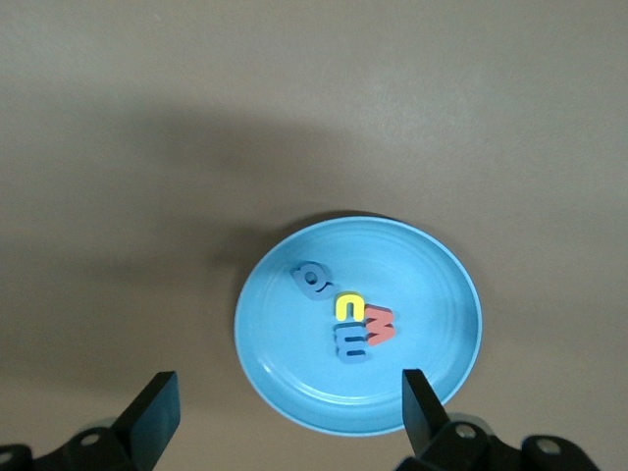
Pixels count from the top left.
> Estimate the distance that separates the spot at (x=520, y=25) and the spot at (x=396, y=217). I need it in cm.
15.8cm.
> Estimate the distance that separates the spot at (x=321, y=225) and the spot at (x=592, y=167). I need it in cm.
21.0cm.
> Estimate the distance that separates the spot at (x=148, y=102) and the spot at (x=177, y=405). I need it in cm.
22.5cm.
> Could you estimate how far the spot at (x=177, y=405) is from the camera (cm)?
14.9cm.
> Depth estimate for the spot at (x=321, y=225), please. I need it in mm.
278mm.
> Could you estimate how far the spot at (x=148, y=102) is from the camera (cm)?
28.2cm.
